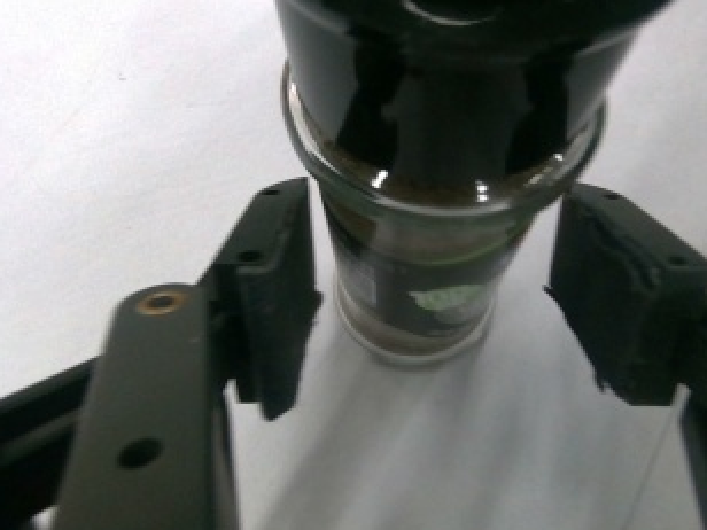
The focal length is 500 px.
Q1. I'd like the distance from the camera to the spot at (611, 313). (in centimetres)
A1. approx. 7.1 centimetres

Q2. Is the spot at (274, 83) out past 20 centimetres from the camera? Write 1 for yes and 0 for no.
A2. 0

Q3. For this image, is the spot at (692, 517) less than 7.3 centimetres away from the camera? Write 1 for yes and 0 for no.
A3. 0

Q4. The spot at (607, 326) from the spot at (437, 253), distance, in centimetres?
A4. approx. 3.0 centimetres

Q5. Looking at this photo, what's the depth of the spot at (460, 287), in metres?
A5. approx. 0.079 metres

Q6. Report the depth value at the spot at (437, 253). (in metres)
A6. approx. 0.067 metres

